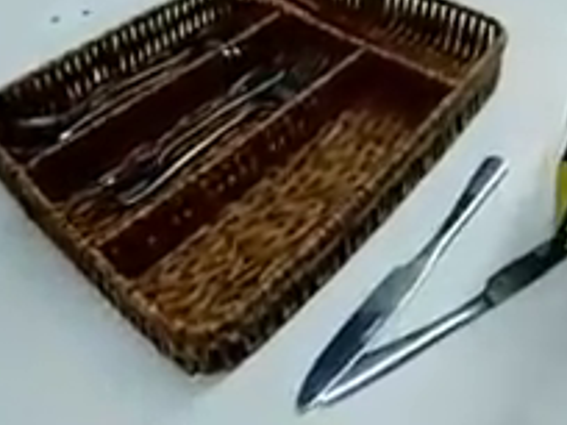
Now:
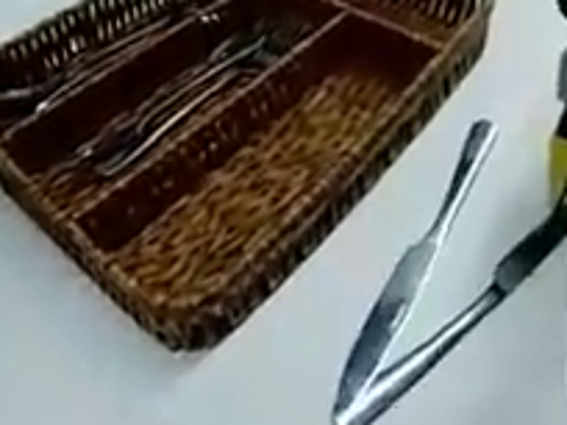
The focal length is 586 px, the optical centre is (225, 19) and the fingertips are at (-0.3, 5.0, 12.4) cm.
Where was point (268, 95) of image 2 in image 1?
[285, 130]
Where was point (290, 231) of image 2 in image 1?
[305, 262]
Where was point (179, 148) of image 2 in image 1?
[199, 180]
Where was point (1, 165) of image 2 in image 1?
[26, 191]
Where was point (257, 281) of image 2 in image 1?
[272, 310]
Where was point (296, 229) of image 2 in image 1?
[310, 260]
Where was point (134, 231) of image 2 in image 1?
[154, 259]
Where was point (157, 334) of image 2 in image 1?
[175, 359]
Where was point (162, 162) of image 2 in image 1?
[182, 193]
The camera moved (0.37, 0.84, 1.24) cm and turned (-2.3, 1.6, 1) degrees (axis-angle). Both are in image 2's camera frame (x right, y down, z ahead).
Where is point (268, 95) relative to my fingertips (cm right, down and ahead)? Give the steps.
Match in image 1: (285, 130)
Lens distortion: small
Without the rotation = (285, 130) rotated by (2.3, -1.6, -1) degrees = (270, 105)
Parallax in y = 105 - 95 = 10 px
Pixels from centre = 105 - 19 = 86 px
Depth = (focal length × move down - pixels from centre × move ahead) / parallax = (586 × 0.84 - 86 × 1.24) / 10 = (492.24 - 106.64) / 10 = 385.6 / 10 = 38.6 cm
Right of the camera = (x - centre x) × depth / focal length = (268 - 225) × 38.6 / 586 = 2.8 cm
Down from the camera = (y - centre y) × depth / focal length = (95 - 19) × 38.6 / 586 = 5.0 cm
From the fingertips = (right, down, depth) - fingertips = (2.8, 5.0, 38.6) - (-0.3, 5.0, 12.4) = (3.1, 0.0, 26.2) cm
Between the fingers? no
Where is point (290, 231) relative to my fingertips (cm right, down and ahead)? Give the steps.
Match in image 1: (305, 262)
Lens distortion: too large to triangulate
Estimated depth ≈ 28.0 cm
Right of the camera ≈ 3.3 cm
Down from the camera ≈ 10.7 cm
From the fingertips = (right, down, depth) - fingertips = (3.3, 10.7, 28.0) - (-0.3, 5.0, 12.4) = (3.6, 5.7, 15.6) cm
Between the fingers? no
